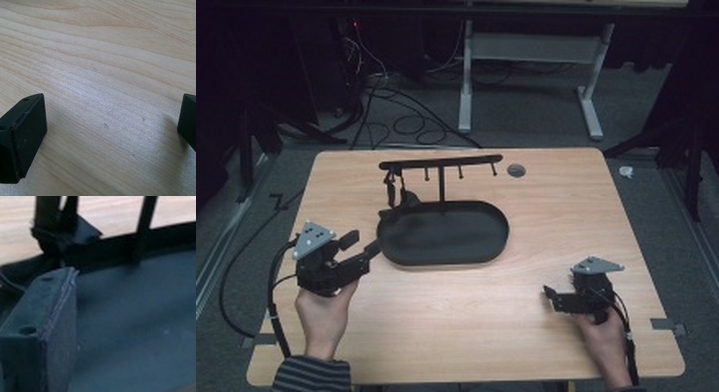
the spot at <166, 374> ↔ the dark strap @ <53, 197> distance (cm): 15.4
depth at the dark strap @ <53, 197> (cm): 24.0
further back: the spot at <166, 374> or the spot at <102, 260>: spot at <102, 260>
